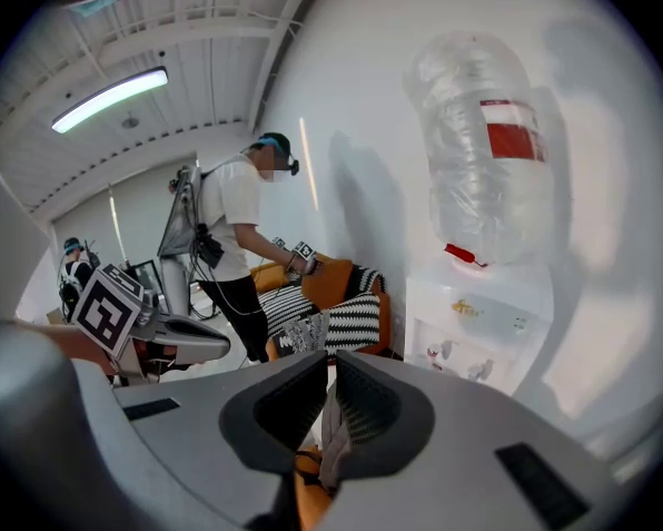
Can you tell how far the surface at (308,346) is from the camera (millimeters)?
about 637 mm
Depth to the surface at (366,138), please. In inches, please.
about 27.1 in
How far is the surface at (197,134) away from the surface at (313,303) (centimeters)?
about 312.8 cm
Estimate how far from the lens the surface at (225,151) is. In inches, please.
about 83.1 in
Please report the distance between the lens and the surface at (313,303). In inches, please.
about 48.1 in
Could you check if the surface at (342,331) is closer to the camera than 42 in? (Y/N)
Y
